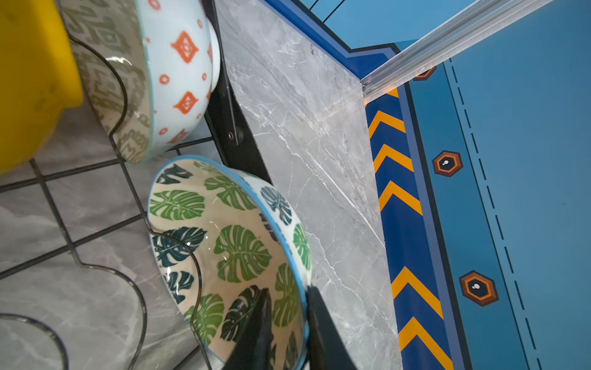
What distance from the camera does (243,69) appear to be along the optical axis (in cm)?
25.1

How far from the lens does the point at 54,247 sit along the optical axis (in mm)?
124

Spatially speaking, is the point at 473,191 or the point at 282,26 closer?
the point at 282,26

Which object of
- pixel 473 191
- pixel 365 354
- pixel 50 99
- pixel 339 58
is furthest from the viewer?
pixel 339 58

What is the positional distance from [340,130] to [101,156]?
1.054ft

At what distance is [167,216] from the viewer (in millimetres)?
141

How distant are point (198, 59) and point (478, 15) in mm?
495

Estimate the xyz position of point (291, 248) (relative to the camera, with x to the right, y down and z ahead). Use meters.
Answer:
(0.001, 0.024, 0.081)

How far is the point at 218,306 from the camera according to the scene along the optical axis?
150mm

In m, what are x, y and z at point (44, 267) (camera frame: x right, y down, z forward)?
(-0.141, 0.047, 0.119)

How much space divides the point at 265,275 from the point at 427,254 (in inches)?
14.70

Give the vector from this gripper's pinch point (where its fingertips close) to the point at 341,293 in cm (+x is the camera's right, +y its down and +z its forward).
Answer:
(6.9, 8.9, 18.2)

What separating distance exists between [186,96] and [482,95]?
0.476 meters

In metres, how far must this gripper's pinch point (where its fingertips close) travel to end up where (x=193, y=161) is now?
0.079

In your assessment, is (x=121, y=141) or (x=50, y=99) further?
(x=121, y=141)

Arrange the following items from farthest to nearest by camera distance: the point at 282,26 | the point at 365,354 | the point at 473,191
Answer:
the point at 473,191 → the point at 282,26 → the point at 365,354

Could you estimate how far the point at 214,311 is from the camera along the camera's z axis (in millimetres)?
148

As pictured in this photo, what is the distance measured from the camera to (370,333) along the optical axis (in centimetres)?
29.8

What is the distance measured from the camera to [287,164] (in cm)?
26.4

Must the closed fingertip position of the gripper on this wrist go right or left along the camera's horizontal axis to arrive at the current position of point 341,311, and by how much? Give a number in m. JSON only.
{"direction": "right", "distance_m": 0.068}

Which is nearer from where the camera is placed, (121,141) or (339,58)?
(121,141)

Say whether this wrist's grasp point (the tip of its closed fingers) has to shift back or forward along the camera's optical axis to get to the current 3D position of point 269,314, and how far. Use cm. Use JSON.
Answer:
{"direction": "back", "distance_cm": 1.7}

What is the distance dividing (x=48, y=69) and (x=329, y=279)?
0.287 metres

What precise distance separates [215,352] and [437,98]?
0.510 meters

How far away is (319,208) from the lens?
286 millimetres

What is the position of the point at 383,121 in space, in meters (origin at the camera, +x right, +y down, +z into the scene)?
(0.224, -0.132, 0.494)

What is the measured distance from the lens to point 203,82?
0.105 m
